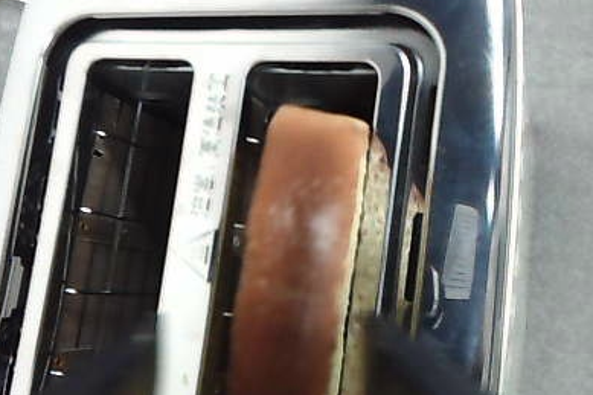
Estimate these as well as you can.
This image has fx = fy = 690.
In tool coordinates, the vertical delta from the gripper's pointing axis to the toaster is 5.3 centimetres up.
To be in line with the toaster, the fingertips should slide 1.7 centimetres left.
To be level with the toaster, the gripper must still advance 9.7 centimetres.
